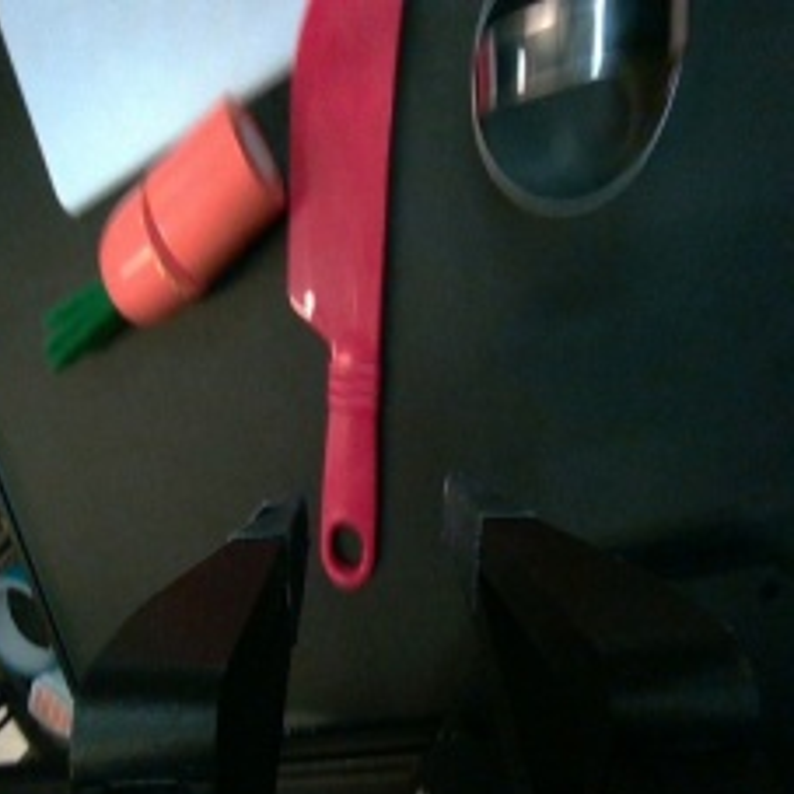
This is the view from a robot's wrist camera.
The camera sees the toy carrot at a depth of 7.9 inches.
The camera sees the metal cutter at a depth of 6.7 inches.
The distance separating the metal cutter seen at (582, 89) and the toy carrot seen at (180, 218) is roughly 5.5 inches.
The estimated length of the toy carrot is 4.8 inches.
